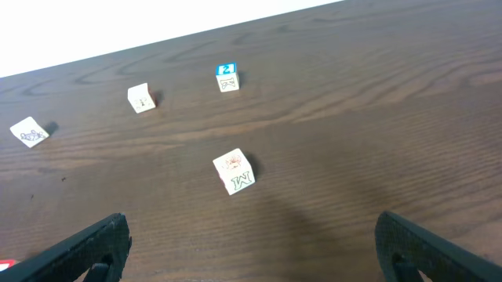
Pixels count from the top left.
<question>Sweeping your eyes left to right across the picture, which one do you see second, the white block @ 30,133 or the blue-lettered block @ 227,75? Return JSON.</question>
<answer>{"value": "the blue-lettered block"}</answer>
<question>If a robot wrongly reported which side of the white block @ 30,133 the pale cube @ 234,168 is on, what did it report, left or right? Return JSON.</question>
<answer>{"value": "left"}</answer>
